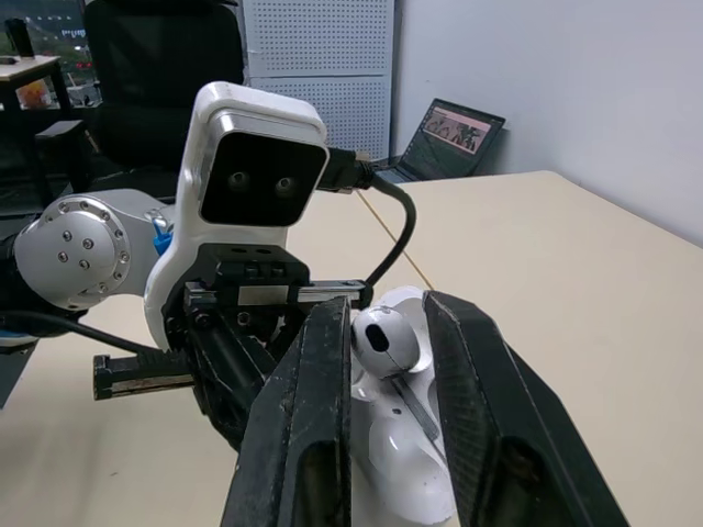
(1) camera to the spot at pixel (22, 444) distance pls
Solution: 30cm
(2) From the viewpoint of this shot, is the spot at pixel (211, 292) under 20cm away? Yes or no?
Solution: Yes
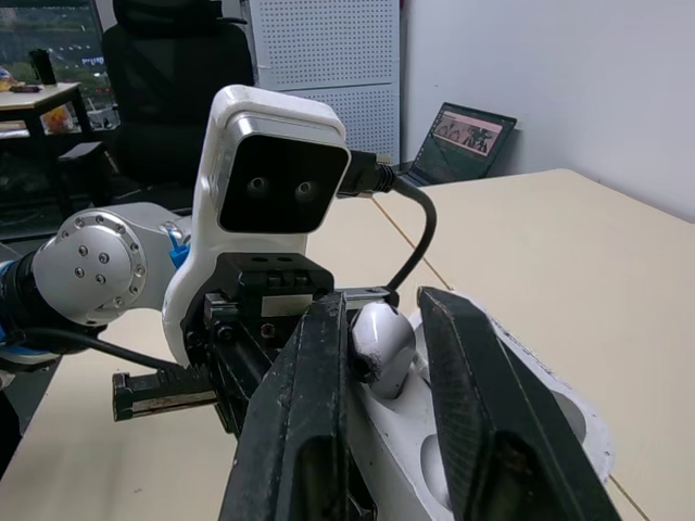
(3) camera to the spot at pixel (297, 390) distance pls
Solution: 7cm
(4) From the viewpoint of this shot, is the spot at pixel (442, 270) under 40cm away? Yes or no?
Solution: No
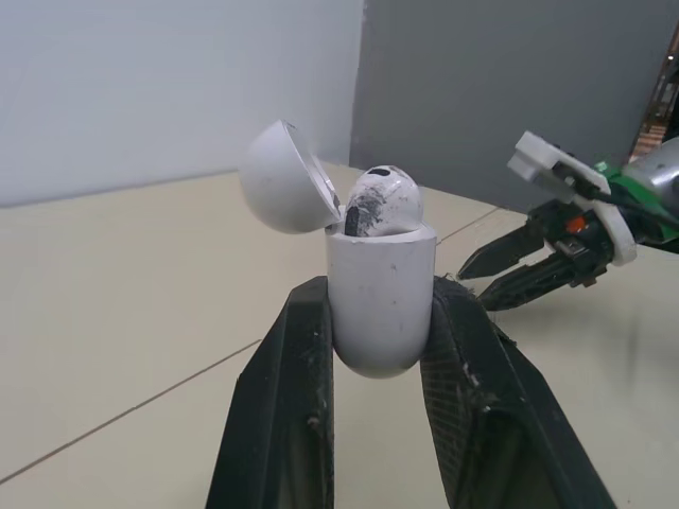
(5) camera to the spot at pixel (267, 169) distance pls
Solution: 7cm
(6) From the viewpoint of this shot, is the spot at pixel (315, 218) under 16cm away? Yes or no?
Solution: Yes
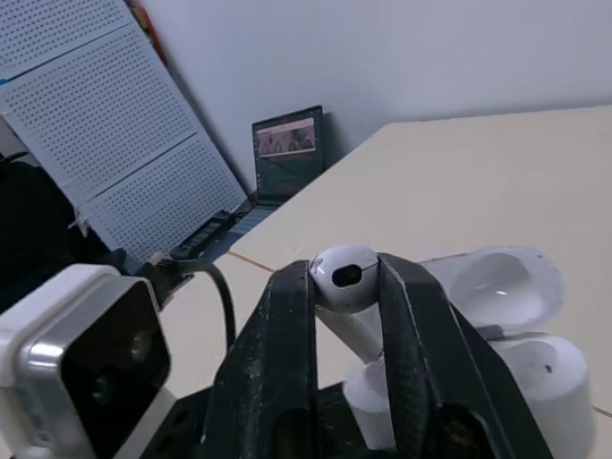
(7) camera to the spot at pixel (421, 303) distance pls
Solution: 8cm
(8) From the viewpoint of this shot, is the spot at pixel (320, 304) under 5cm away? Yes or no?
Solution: No
